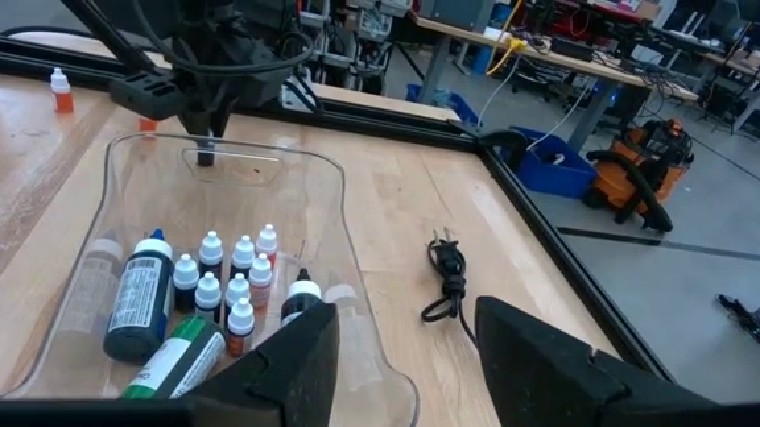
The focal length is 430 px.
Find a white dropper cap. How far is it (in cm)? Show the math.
Position in the image: (185, 276)
Edges: (186, 255), (186, 289)
Span in pixels = 289 - 255 = 34 px
True span ≈ 2.5 cm
Depth = focal length × true span / span in pixels = 430 × 2.5 / 34 = 31.6 cm
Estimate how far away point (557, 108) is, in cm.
397.4
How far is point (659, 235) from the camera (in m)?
2.64
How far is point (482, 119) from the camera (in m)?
3.18
